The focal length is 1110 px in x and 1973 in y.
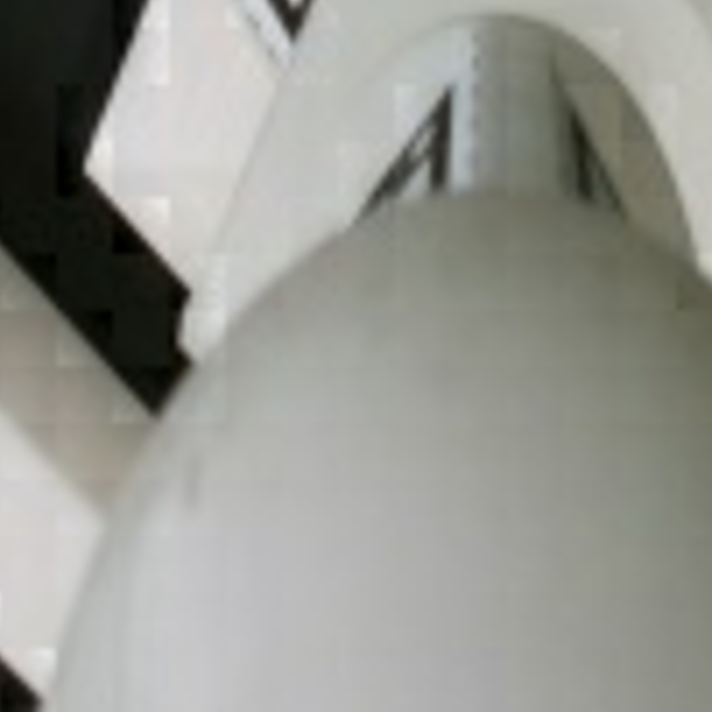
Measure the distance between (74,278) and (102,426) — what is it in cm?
2.0

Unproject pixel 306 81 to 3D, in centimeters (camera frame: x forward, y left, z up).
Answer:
(13.1, 0.6, 1.8)

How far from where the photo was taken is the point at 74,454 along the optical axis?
0.18 m

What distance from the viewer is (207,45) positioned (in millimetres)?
181

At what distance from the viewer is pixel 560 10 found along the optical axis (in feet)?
0.43

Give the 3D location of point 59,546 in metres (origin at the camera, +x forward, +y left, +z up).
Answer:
(0.175, 0.046, -0.016)

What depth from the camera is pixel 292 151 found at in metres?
0.13

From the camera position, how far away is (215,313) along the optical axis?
0.446ft

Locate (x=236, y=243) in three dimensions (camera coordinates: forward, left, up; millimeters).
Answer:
(135, 14, 8)

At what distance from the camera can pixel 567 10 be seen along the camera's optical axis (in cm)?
13.0

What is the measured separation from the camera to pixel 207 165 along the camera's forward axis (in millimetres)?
183

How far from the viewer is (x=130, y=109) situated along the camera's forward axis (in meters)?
0.18

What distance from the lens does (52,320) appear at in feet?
0.63
